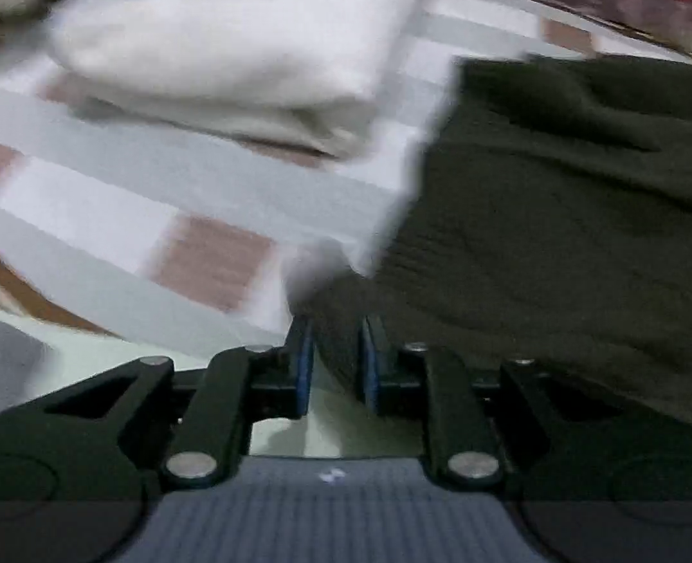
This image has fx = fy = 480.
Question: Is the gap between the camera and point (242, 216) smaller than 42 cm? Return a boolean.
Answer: True

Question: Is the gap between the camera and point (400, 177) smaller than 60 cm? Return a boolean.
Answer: True

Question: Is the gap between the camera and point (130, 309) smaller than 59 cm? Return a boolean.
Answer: True

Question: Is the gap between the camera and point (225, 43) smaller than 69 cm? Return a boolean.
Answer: True

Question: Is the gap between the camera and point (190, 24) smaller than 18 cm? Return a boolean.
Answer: False

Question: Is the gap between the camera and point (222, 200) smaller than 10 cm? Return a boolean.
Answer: False

